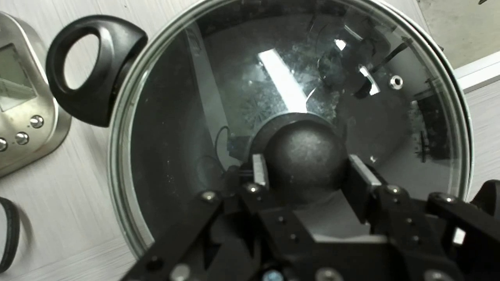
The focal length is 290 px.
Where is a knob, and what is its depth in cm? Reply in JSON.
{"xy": [306, 144], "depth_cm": 15.3}
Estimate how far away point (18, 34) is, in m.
0.30
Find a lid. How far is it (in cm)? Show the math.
Pixel: (288, 90)
Edge pixels: (112, 132), (462, 104)
Size in the image = √((462 − 112)² + (132 − 104)²) = 351 px
Real size ≈ 24.8 cm
Distance from the camera = focal length × real size ÷ size in the image = 290 × 24.8 ÷ 351 = 20.5 cm
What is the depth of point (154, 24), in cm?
32.0
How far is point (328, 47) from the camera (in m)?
0.21
